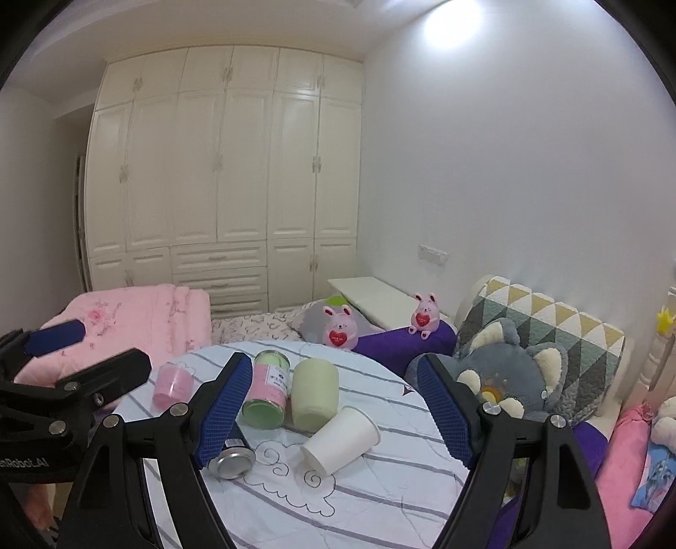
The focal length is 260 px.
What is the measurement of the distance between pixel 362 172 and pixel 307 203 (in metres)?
0.544

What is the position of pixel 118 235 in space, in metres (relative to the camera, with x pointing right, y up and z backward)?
(-1.656, 0.420, -1.480)

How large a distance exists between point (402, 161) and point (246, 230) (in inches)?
49.07

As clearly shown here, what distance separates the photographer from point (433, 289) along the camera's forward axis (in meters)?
1.433

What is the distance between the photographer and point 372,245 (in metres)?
2.022

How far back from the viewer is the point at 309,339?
4.476 feet

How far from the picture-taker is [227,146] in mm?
1635

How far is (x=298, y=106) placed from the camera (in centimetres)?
171.5

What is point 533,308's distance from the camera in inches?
28.63

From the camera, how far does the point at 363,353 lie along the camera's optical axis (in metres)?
0.835

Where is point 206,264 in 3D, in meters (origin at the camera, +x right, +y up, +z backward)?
(-0.972, 0.188, -1.848)

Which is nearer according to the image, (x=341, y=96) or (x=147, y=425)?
(x=147, y=425)

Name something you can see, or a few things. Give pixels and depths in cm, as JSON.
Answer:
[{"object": "round striped table", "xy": [380, 498], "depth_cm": 23.6}, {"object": "white paper cup", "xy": [342, 439], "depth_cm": 27.8}, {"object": "green cup", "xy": [314, 392], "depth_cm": 35.6}]

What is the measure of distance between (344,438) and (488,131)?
1.336 m

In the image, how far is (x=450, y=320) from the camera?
1.153m

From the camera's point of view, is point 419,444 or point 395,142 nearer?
point 419,444

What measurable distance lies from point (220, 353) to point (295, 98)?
204.4 centimetres

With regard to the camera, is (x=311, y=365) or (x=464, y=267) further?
(x=464, y=267)
